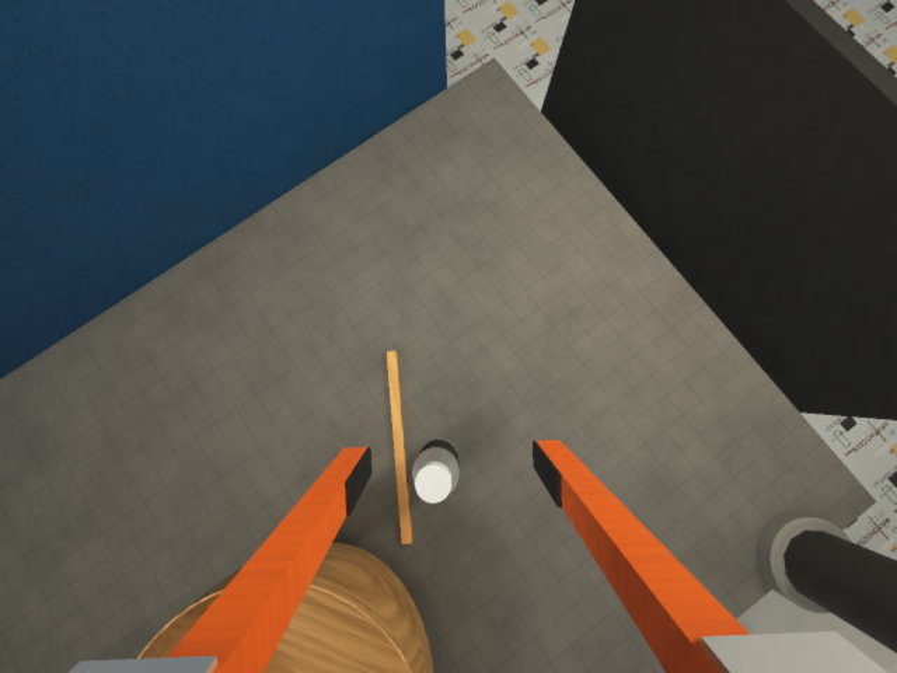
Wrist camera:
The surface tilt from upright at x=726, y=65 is 0 deg.
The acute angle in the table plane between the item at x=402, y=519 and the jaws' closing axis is 86 deg.
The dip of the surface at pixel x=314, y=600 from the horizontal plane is 0 deg.
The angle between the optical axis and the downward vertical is 8 deg.
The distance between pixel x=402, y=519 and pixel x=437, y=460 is 5 inches.
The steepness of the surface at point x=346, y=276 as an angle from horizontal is 0 deg.
